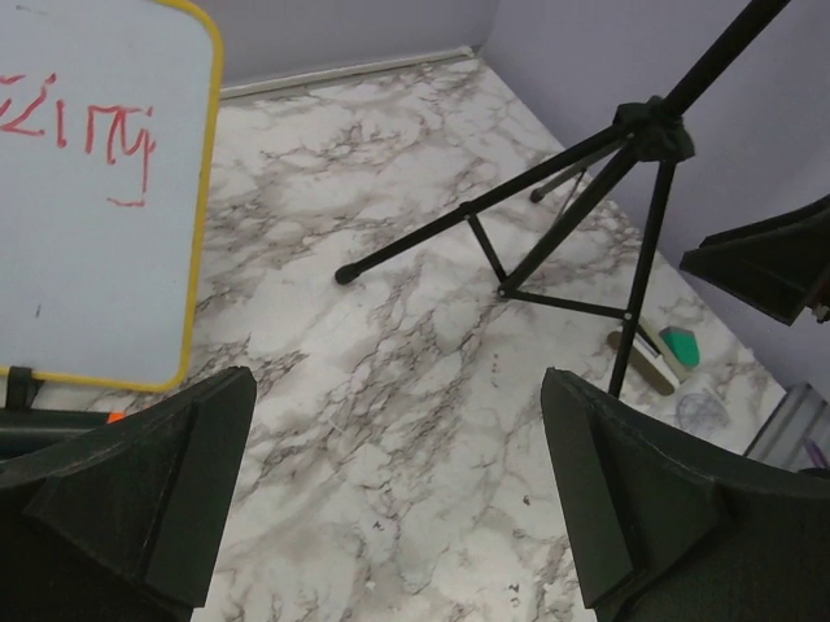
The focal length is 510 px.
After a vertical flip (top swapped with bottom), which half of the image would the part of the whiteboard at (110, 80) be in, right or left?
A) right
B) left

B

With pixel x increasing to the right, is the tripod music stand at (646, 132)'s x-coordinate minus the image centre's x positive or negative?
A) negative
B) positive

B

